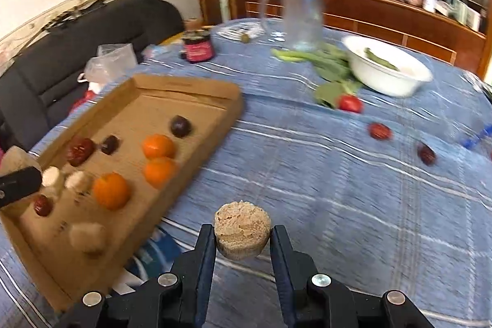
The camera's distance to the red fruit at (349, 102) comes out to 29cm.
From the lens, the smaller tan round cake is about 11cm away.
